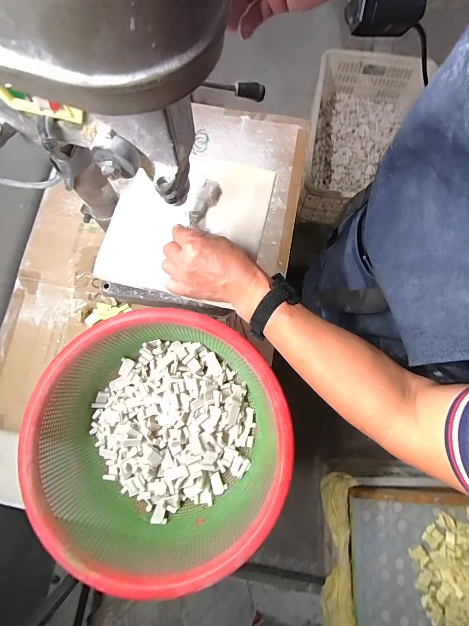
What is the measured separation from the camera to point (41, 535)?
18.53 inches

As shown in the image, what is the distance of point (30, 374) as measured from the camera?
632mm

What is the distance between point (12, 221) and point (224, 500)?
0.751 metres

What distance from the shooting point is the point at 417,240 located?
245 millimetres

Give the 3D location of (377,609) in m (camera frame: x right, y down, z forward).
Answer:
(0.372, 0.772, 0.783)

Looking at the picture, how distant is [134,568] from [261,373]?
370 millimetres

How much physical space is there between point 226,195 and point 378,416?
1.141 ft

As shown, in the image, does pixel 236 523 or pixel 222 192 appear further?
pixel 236 523

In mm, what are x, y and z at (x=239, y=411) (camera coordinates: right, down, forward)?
(10, 194, 592)

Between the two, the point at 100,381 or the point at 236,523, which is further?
the point at 100,381

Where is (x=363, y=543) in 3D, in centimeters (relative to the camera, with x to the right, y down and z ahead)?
(35.1, 62.6, 81.8)

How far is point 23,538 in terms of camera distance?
118.2 cm

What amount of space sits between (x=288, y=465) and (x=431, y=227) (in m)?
0.399

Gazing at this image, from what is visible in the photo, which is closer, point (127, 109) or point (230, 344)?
point (127, 109)

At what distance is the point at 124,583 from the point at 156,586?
0.053m

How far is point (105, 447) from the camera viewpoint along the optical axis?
0.609 meters

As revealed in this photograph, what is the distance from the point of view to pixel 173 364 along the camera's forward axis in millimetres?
612

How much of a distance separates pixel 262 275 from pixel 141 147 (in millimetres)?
176

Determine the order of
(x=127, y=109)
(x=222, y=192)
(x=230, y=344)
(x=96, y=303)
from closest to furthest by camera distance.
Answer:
(x=127, y=109) < (x=222, y=192) < (x=230, y=344) < (x=96, y=303)

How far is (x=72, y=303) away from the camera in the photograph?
67.5cm

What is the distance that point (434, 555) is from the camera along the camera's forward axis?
81.3cm

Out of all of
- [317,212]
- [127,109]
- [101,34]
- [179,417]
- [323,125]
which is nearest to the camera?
[101,34]

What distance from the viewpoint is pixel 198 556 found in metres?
0.491
